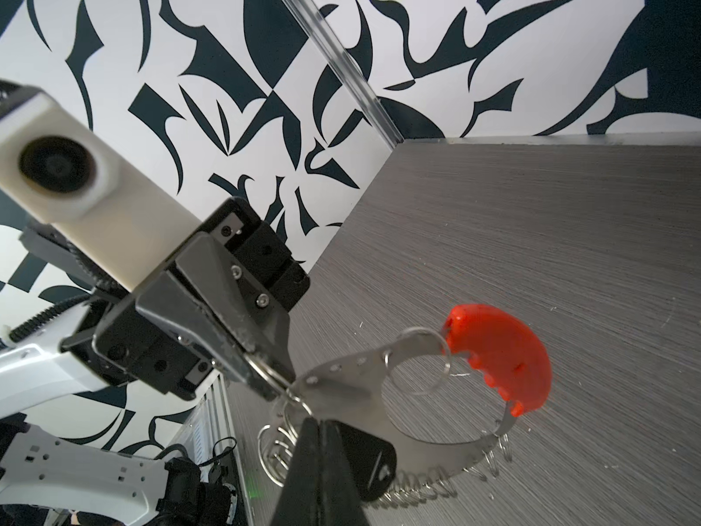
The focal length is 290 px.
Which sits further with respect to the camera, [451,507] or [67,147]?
[451,507]

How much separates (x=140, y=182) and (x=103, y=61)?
55.2 cm

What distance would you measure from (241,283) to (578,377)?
1.087 feet

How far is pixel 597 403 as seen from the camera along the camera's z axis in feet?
0.942

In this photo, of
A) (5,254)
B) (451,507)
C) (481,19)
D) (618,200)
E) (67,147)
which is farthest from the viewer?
(5,254)

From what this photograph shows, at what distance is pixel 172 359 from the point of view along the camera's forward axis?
14.7cm

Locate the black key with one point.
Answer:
(365, 455)

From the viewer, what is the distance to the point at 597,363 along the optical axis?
0.990 feet

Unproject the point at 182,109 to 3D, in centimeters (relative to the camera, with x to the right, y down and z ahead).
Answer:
(-32.9, -27.9, 54.5)

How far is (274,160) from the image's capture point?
0.664 meters

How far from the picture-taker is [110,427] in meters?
0.648

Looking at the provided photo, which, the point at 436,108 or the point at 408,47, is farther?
the point at 436,108

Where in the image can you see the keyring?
(274,380)

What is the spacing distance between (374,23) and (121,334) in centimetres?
61.3

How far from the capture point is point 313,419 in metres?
0.089

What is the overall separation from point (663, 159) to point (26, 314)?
99.4 cm

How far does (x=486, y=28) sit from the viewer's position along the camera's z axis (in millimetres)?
426

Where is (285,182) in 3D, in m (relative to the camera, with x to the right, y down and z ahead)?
(-0.159, -0.180, 0.691)

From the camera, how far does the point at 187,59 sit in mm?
528

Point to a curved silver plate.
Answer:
[345,391]
